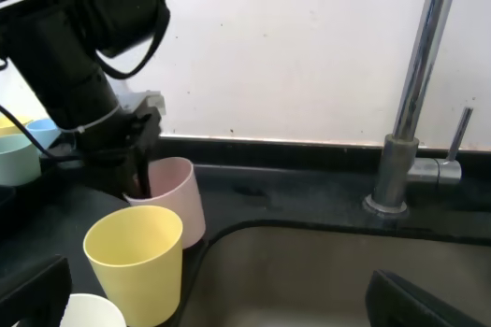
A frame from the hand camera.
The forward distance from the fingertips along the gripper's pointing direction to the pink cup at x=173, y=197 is 17.8 cm.
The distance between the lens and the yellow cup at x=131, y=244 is 28.0 cm.
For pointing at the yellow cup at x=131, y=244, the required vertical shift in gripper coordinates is down.
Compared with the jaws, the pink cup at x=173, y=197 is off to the left.
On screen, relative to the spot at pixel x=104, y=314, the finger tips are higher.
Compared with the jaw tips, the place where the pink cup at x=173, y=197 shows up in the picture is higher.
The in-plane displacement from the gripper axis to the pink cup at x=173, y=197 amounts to 4.7 cm to the left and 8.6 cm down.
